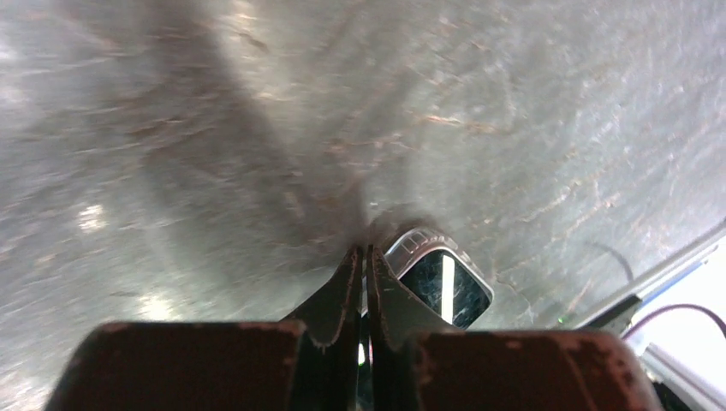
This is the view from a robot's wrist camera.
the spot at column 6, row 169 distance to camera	3.2 inches
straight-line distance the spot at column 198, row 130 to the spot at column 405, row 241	3.6 inches
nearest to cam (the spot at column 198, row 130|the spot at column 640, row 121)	the spot at column 198, row 130
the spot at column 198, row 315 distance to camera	5.0 inches
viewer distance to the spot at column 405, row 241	6.1 inches
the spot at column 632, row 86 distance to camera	7.5 inches
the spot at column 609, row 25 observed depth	6.1 inches
